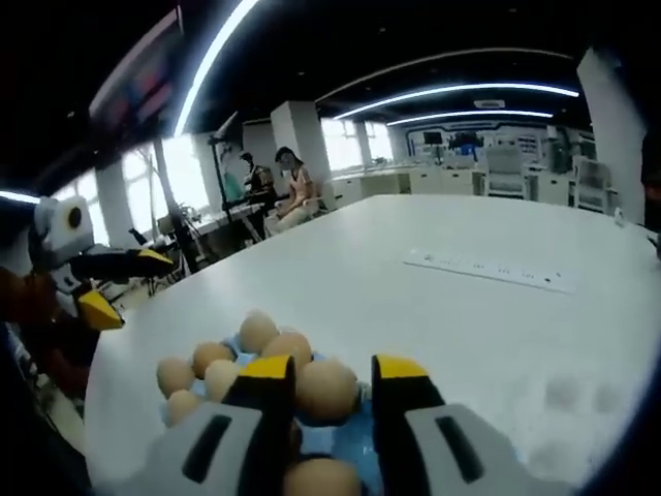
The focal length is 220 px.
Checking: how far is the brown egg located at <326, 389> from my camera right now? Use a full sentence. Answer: Looking through the camera, the brown egg located at <326, 389> is about 3.7 inches away.
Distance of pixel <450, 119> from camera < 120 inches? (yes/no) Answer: no
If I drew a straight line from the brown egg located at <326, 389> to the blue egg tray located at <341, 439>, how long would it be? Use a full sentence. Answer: The estimated distance from the blue egg tray located at <341, 439> to the brown egg located at <326, 389> is 1.5 inches.
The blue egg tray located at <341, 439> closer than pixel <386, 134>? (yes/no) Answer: yes
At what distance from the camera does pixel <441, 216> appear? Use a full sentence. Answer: Measured from the camera, pixel <441, 216> is 20.4 inches away.
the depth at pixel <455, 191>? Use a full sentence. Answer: The camera is separated from pixel <455, 191> by 79.7 inches.
